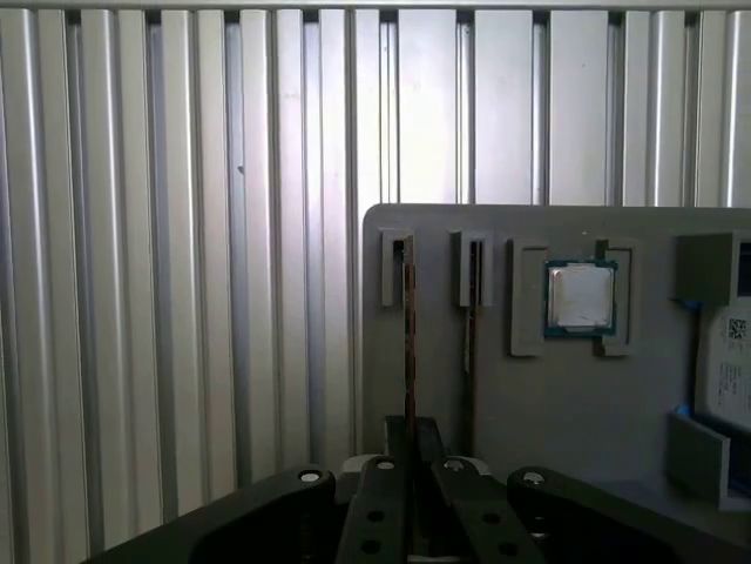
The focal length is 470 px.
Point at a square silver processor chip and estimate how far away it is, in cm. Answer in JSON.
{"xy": [580, 287], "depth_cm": 22.4}
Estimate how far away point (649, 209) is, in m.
0.234
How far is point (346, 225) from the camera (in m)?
0.239
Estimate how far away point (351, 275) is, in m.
0.240
